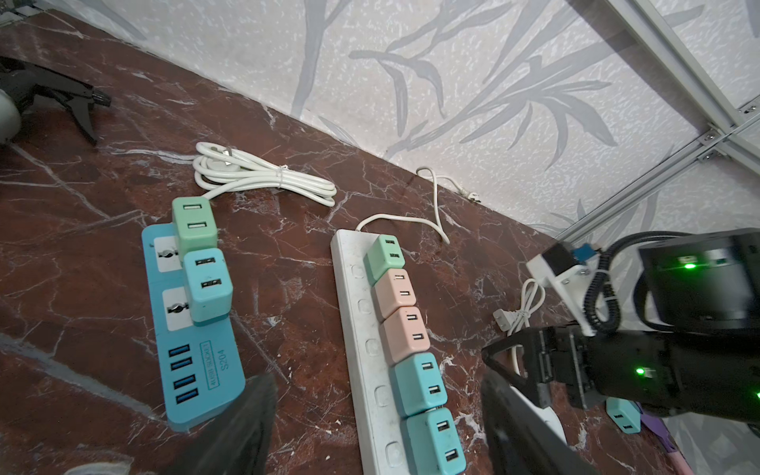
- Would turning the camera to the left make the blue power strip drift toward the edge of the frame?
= no
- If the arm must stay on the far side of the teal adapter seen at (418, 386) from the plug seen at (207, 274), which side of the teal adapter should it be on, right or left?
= right
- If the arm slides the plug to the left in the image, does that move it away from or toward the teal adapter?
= away from
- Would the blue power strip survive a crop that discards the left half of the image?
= no
